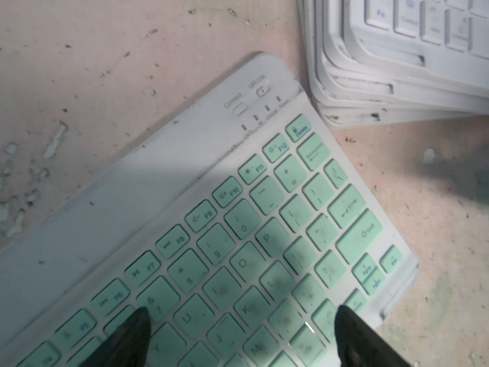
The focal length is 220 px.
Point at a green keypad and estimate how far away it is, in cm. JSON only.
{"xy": [188, 271], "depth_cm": 9.6}
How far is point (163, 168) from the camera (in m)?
0.099
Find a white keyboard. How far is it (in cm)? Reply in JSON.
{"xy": [233, 229], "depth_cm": 10.2}
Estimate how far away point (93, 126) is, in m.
0.095
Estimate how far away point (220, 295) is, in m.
0.097
